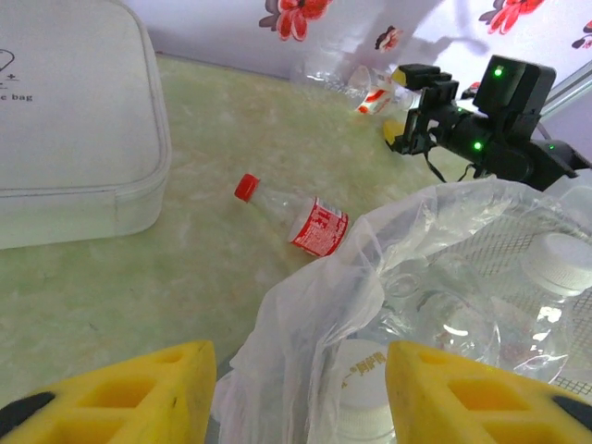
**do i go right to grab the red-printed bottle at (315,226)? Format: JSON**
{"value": true}

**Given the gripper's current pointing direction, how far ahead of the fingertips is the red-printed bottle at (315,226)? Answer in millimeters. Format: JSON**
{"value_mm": 280}

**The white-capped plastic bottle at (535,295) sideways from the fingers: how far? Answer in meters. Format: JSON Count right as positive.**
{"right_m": 0.124}

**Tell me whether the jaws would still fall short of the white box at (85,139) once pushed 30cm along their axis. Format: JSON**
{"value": false}

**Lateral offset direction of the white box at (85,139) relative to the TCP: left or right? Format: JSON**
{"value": "left"}

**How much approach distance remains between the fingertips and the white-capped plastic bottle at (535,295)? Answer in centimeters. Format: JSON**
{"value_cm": 8.1}

